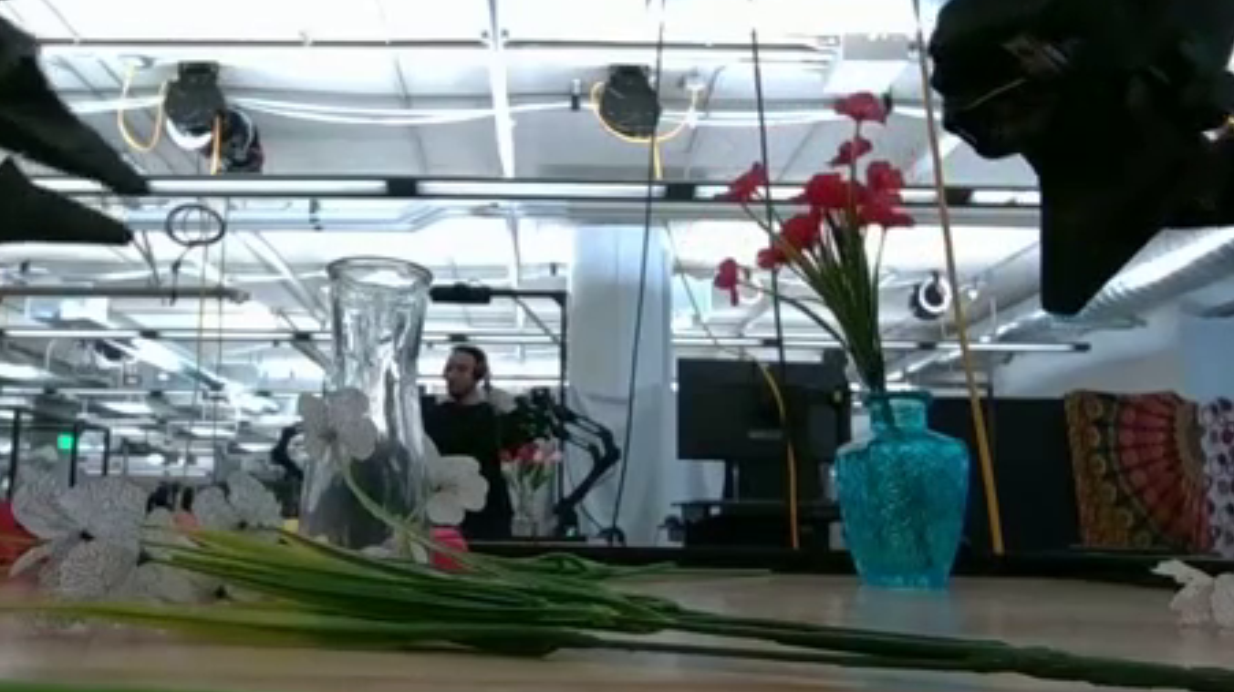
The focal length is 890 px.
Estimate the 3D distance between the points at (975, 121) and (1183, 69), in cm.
9.0
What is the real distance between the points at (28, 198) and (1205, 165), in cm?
51.3
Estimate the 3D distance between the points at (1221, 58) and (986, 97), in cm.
8.5
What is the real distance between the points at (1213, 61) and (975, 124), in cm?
9.6
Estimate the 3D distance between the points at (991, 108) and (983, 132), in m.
0.018
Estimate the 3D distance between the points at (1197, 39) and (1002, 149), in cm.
10.5
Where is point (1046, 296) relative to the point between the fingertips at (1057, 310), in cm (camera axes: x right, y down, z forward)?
-0.4, -0.6, 0.0
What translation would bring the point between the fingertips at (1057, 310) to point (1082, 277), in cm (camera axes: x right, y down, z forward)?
0.2, -1.1, -1.2
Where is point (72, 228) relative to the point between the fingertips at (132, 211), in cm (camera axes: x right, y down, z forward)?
-2.7, 0.9, -0.6
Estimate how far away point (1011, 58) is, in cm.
39.2
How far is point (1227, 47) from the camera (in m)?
0.341
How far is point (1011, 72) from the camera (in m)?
0.390
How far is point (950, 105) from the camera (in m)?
0.413
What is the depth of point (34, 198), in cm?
43.7
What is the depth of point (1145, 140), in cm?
33.1
